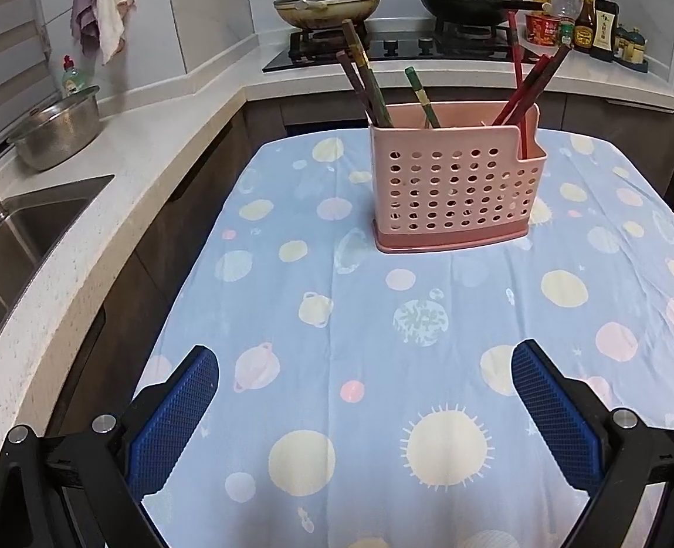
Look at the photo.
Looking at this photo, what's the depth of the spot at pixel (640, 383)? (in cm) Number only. 23
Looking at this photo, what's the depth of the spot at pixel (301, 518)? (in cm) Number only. 21
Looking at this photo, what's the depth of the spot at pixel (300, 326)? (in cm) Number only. 33
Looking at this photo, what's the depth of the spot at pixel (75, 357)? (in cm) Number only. 30
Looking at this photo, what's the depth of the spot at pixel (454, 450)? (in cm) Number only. 24
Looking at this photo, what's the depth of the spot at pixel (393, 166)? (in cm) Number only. 32
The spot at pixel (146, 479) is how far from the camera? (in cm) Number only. 7
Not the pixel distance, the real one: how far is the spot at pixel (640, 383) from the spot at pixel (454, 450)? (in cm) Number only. 19
